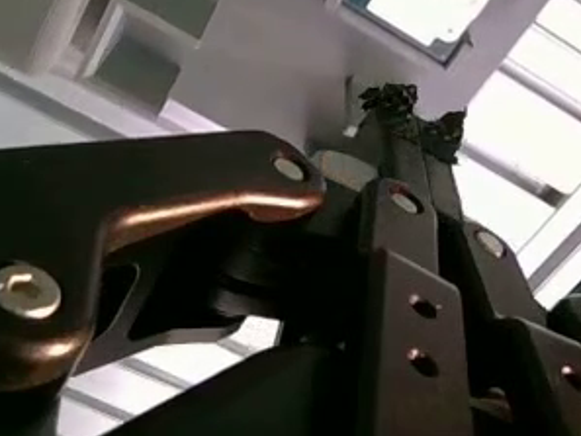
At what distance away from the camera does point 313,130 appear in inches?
12.97

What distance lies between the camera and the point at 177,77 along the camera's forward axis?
311mm

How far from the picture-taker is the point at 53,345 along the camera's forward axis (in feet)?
0.237

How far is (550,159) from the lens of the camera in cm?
33.7

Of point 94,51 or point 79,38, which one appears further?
point 79,38

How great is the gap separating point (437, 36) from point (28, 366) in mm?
244

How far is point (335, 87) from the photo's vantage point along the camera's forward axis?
0.317 m

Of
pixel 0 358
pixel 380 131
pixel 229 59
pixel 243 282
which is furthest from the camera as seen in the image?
pixel 229 59

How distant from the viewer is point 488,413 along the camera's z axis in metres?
0.091

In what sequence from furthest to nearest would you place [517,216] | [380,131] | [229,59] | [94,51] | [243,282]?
[517,216]
[229,59]
[94,51]
[380,131]
[243,282]

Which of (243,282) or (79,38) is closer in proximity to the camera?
(243,282)

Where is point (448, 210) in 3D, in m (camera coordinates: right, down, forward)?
(0.028, -0.001, 0.137)

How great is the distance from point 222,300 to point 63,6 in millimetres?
85

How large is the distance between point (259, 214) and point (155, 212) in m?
0.017

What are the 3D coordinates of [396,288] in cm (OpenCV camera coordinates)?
(1.3, 0.8, 9.4)

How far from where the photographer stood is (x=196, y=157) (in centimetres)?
10.7

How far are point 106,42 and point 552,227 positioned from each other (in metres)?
0.214

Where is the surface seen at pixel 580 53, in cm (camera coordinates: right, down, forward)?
(11.8, -6.7, 30.9)

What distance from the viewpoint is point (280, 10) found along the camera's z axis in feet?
0.989

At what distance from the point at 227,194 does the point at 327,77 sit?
220mm

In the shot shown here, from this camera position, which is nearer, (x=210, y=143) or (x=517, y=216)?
(x=210, y=143)

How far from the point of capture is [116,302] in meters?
0.100

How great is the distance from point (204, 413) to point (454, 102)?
265mm
